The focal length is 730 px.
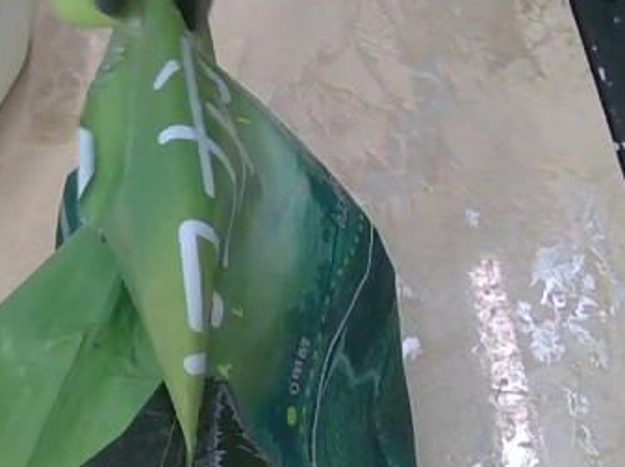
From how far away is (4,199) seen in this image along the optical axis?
36.7 cm

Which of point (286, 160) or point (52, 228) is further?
point (52, 228)

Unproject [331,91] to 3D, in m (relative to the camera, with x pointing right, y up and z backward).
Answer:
(0.009, 0.073, -0.384)

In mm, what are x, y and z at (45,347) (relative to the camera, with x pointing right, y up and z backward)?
(-60, -26, -156)

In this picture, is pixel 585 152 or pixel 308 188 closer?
pixel 308 188

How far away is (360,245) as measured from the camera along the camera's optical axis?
8.19 inches

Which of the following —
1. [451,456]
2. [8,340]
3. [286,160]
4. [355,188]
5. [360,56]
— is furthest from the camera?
[360,56]

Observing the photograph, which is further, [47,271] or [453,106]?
[453,106]

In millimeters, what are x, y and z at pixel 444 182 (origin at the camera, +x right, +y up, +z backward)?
(62, 24, -354)

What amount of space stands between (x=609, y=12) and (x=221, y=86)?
0.291m

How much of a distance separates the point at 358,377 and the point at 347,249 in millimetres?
36

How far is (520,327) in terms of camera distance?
31.8cm

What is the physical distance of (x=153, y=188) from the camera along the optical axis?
0.134 metres

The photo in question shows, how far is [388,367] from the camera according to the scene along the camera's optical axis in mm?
222

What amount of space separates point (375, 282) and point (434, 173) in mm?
154

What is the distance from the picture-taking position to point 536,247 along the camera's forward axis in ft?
1.101

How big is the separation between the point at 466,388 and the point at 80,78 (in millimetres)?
264

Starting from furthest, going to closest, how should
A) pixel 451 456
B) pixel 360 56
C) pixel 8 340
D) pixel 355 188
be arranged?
pixel 360 56, pixel 355 188, pixel 451 456, pixel 8 340

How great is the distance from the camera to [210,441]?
0.105 meters

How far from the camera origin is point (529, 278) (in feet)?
1.078

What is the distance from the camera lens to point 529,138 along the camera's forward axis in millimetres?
363

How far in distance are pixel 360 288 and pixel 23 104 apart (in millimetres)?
271

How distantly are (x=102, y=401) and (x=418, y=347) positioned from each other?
18.8 centimetres
